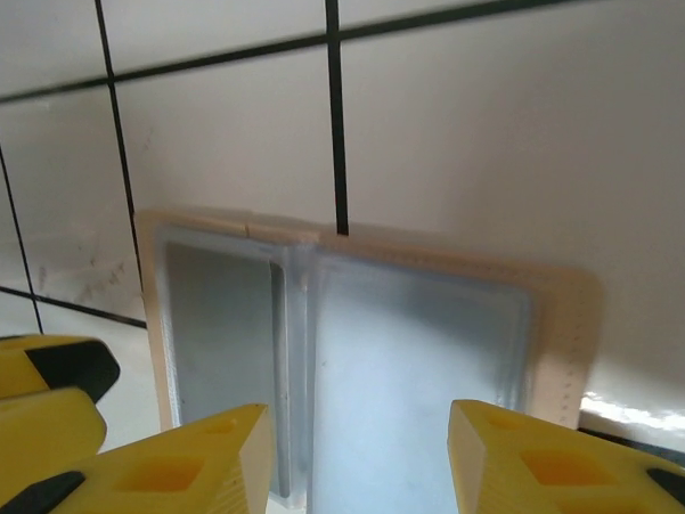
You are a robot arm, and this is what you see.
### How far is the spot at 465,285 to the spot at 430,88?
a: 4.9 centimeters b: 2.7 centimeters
a

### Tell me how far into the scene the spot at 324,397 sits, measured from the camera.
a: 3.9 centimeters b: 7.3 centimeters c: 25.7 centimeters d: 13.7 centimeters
d

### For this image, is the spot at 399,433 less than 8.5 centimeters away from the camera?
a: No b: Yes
a

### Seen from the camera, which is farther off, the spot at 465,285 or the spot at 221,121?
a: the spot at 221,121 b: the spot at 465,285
a

